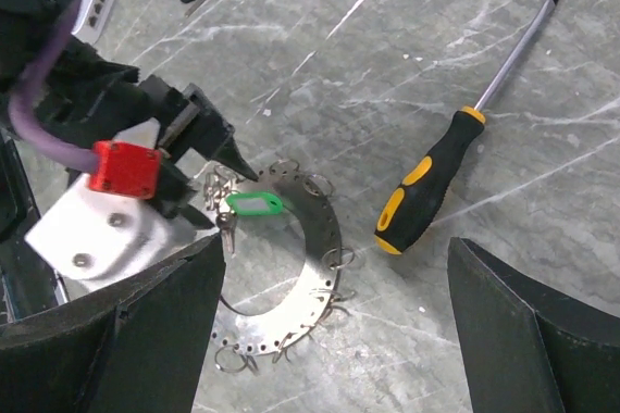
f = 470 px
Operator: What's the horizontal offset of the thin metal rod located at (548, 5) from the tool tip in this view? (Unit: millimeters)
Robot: 130 millimeters right
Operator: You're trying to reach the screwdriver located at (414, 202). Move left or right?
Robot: right
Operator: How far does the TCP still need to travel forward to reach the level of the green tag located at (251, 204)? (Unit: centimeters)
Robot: around 14.0 centimeters
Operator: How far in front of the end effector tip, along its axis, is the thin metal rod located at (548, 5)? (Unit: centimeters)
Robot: around 20.4 centimeters
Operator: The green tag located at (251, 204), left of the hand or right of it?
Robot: left
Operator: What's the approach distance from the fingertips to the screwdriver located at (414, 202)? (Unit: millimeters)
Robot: around 94 millimeters
